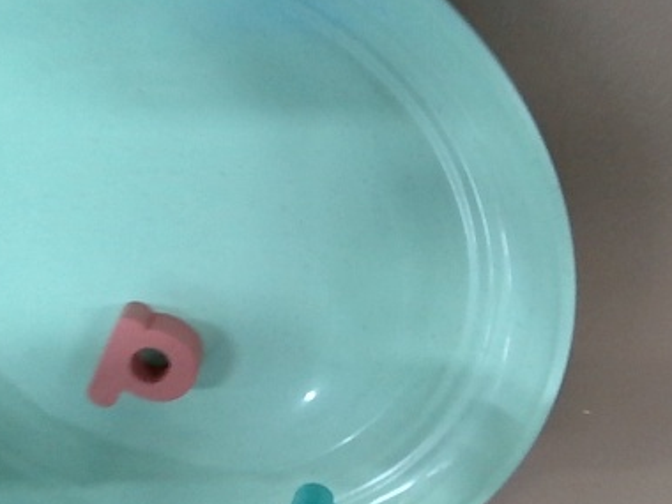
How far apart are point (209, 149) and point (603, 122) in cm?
9.4

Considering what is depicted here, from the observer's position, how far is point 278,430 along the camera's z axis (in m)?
0.20

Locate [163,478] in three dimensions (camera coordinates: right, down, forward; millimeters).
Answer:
(-53, 70, 209)

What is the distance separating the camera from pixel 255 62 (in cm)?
15.5

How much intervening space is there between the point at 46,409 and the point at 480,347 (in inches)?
4.91

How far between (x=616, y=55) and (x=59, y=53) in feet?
0.40

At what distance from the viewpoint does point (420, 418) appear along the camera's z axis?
0.628 feet

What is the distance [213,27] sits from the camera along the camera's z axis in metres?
0.15

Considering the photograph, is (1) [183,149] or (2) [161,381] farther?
(2) [161,381]

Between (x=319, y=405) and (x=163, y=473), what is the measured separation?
5.5 cm

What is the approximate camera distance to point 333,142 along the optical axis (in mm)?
162

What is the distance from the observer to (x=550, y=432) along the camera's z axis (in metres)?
0.21

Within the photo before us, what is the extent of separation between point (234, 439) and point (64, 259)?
0.07 m

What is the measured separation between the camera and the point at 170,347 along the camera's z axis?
0.596 feet

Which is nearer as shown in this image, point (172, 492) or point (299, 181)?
point (299, 181)

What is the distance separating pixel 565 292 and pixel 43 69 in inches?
4.94

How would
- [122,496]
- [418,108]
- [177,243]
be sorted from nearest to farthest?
[418,108], [177,243], [122,496]

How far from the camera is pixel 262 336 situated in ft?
0.61

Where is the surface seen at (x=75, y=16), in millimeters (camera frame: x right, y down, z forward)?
(-54, -48, 151)

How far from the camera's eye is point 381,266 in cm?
17.6

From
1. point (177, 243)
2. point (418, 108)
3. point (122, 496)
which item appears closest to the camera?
point (418, 108)

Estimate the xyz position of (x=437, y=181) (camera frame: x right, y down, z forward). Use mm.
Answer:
(24, -16, 162)

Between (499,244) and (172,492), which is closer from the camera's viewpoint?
(499,244)
